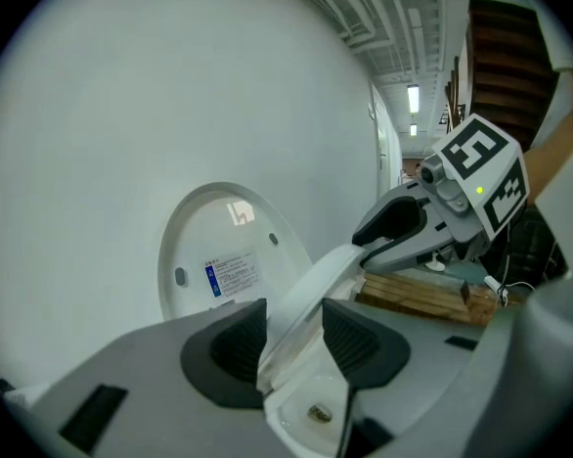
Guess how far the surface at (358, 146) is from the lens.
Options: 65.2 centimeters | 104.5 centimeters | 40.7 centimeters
104.5 centimeters

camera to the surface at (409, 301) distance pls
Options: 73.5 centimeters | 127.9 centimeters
73.5 centimeters

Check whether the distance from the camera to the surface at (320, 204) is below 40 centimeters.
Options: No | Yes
No

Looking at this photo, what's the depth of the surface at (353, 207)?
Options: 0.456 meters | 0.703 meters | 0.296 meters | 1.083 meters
1.083 meters

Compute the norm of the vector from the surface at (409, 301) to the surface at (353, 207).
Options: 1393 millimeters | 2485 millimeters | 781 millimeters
781 millimeters

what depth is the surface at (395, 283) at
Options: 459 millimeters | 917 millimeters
917 millimeters

